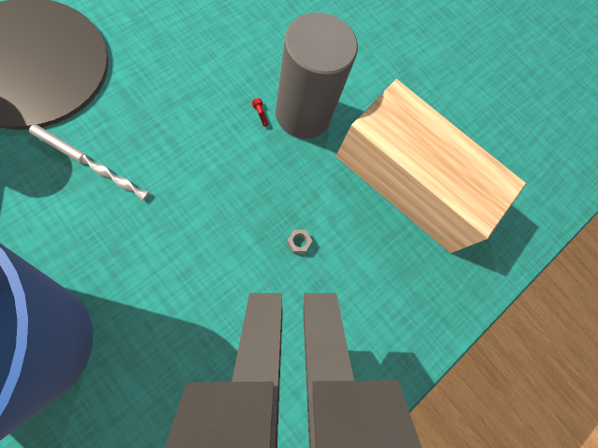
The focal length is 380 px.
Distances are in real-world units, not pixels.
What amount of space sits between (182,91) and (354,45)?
118mm

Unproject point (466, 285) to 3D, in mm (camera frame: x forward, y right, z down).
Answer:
(237, 105, 38)

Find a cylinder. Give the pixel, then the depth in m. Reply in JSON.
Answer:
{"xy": [313, 73], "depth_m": 0.187}

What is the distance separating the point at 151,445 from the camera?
0.191 meters

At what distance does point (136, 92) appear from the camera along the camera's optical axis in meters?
0.243

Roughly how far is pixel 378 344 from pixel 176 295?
0.119 meters

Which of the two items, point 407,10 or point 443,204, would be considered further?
point 407,10

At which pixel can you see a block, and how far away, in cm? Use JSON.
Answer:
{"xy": [429, 169], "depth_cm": 20.9}

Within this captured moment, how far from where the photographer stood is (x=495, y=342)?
3.875 feet

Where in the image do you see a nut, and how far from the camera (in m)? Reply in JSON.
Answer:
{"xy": [302, 234], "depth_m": 0.226}

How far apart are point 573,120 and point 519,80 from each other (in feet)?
0.162

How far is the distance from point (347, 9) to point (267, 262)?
20.1 cm

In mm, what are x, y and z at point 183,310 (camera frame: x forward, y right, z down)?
(211, -64, 48)

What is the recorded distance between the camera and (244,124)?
0.811 ft

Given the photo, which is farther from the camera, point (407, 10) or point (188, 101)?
point (407, 10)

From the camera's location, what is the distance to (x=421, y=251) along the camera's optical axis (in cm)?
23.9

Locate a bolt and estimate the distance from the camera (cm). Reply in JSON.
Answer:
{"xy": [262, 115], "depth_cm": 24.5}

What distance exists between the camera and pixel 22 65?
234 millimetres

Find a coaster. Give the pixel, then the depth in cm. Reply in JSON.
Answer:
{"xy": [47, 63], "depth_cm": 23.6}

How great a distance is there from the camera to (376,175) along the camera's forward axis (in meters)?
0.232

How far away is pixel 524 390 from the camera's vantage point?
3.777 feet
